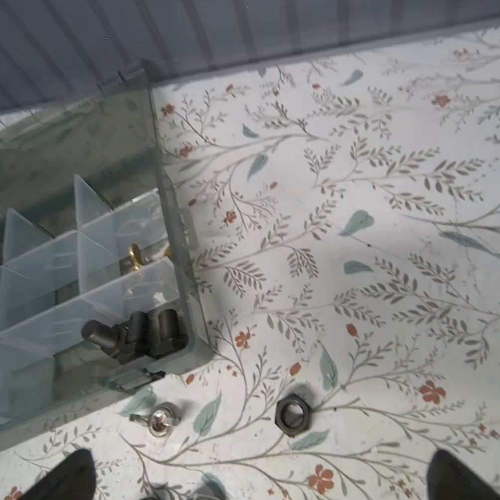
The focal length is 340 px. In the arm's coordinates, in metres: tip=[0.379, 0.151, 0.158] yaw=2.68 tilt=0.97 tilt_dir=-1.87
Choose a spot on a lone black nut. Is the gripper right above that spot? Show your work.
Lone black nut: at (293, 412)
Spot straight below the gripper: (318, 469)
Gap right in the image ≈ -0.016 m
Gap up in the image ≈ 0.034 m
Image right, in the arm's axes = (cos(yaw), sin(yaw)) = (cos(2.68), sin(2.68)) = (-0.895, 0.445)
Image up, in the arm's axes = (-sin(yaw), cos(yaw)) = (-0.445, -0.895)
Move = gap right × image right + gap up × image up = -0.016 × (-0.895, 0.445) + 0.034 × (-0.445, -0.895) = (-0.001, -0.038) m
Target = tip + move = (0.379, 0.151) + (-0.001, -0.038) = (0.378, 0.113) m
Distance to move = √((-0.001)² + (-0.038)²) = 0.038 m
Lined up (within 0.02 m)? 0.038 ≥ 0.02, so no
